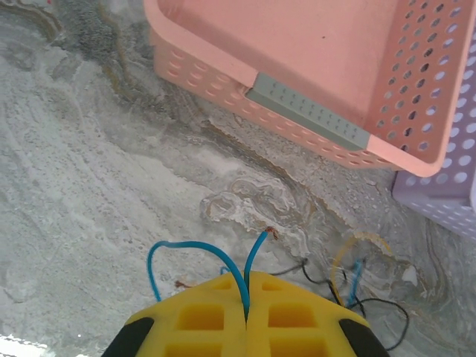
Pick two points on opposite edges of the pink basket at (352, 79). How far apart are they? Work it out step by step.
Actual size ≈ 19.9 cm
Edge pixels: (184, 88), (458, 88)
Size in pixels = 458 - 184 = 274 px
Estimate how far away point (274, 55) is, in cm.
24.9
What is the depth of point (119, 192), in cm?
20.3
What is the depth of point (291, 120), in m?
0.173
